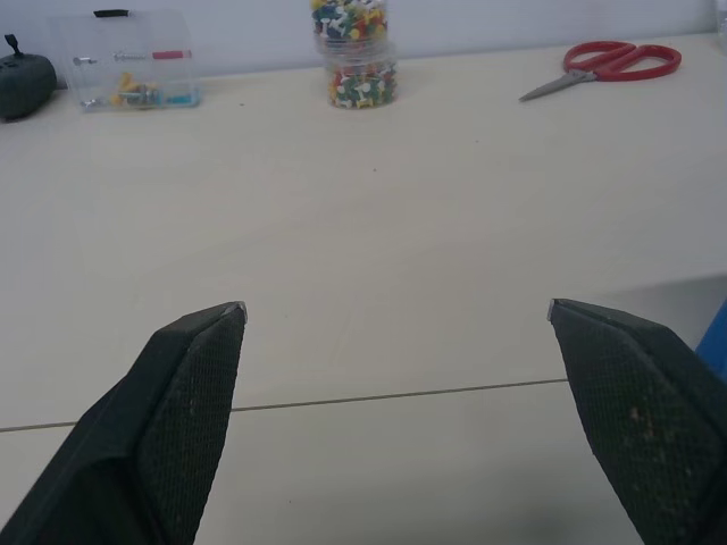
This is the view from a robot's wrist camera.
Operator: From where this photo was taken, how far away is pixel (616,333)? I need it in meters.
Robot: approximately 0.078 m
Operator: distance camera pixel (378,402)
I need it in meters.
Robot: approximately 0.179 m
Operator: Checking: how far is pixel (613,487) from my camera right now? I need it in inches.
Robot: approximately 3.1 in
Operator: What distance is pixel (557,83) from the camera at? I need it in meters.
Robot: approximately 0.454 m
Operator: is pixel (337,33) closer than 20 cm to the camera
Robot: no
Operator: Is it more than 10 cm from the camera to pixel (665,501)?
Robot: no
